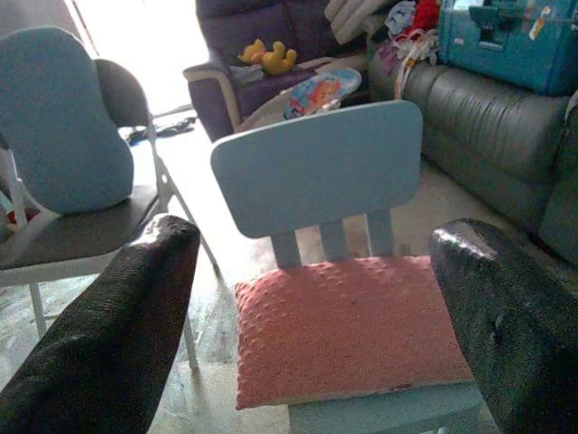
(1) What's the distance to the surface at column 168, row 219 from the camera position?
Solution: approximately 0.099 m
(2) I need to know if the surface at column 514, row 353 is closer than 0.2 m to the camera.
Solution: yes
(3) Need to know if the surface at column 31, row 196 is further from the camera than the surface at column 299, row 221.
Solution: yes
